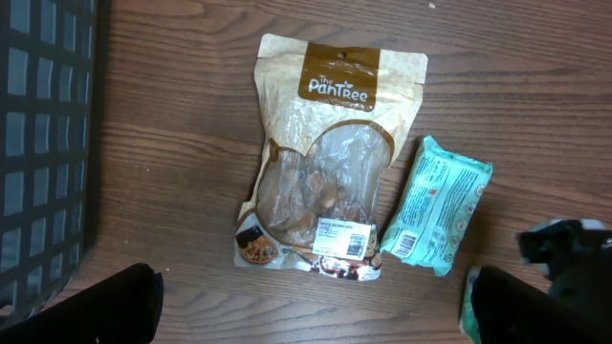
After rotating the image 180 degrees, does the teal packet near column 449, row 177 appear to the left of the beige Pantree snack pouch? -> yes
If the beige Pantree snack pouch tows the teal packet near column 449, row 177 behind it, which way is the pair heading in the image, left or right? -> left
